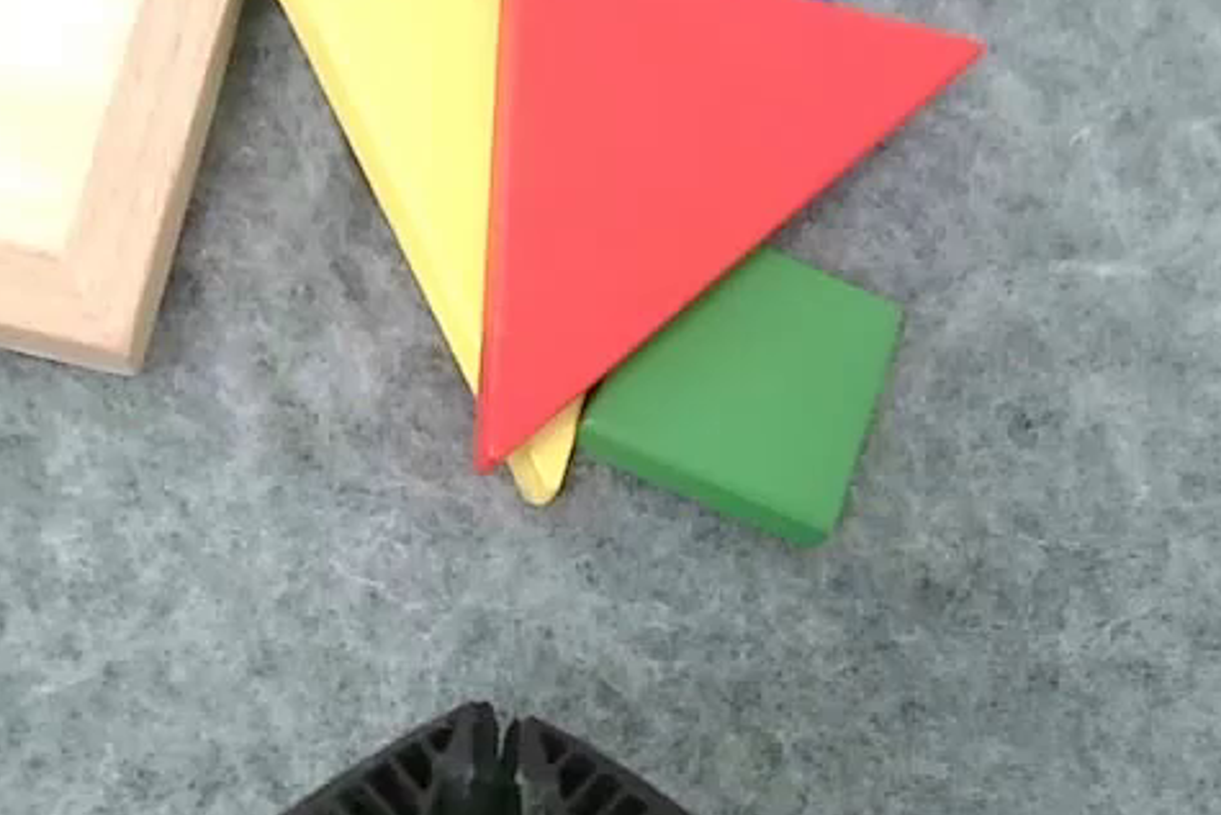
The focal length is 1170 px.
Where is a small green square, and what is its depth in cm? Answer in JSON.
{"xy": [741, 410], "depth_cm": 15.4}
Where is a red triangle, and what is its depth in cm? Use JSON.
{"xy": [685, 106], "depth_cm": 15.0}
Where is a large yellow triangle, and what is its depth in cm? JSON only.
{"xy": [392, 16], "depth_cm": 14.8}
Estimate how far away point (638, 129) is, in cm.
14.8
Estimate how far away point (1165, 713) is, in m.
0.167
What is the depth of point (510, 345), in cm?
13.9
